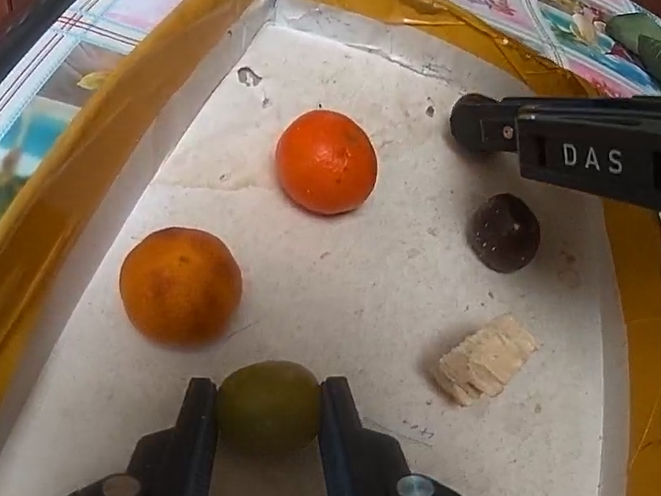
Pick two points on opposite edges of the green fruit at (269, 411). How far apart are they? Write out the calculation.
Physical size: about 2.2 cm
Edges: (269, 362), (269, 454)
Size in pixels = 454 - 362 = 92 px
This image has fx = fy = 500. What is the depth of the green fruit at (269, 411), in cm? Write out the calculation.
Distance from the camera = focal length * physical size / size in pixels = 500 * 2.2 / 92 = 12.0 cm
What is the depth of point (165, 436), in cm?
9.2
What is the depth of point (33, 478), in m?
0.111
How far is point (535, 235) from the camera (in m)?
0.159
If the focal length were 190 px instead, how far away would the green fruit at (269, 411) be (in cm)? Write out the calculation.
Distance from the camera = focal length * physical size / size in pixels = 190 * 2.2 / 92 = 4.5 cm
